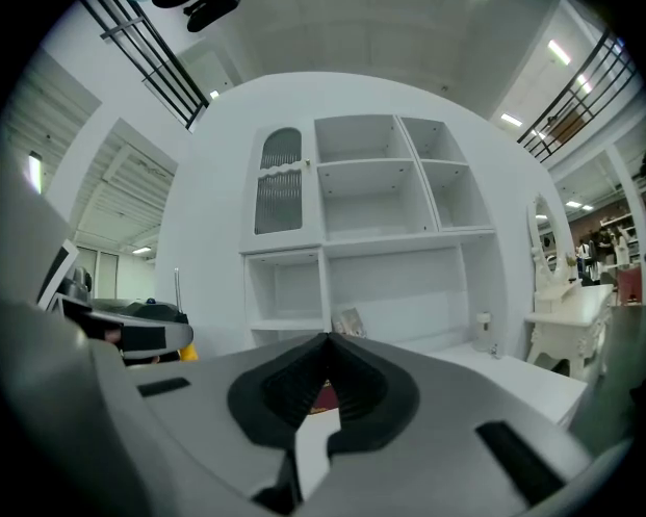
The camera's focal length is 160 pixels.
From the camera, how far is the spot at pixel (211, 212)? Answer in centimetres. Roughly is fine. 91 centimetres
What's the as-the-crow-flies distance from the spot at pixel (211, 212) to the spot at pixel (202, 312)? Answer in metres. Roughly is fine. 0.65 metres
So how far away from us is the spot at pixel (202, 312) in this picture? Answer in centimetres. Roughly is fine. 82 centimetres
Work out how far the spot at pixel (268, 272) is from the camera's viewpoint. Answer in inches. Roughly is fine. 28 inches
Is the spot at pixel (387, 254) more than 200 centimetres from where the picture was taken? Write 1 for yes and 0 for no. 0
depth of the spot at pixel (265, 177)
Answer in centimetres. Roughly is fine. 58 centimetres
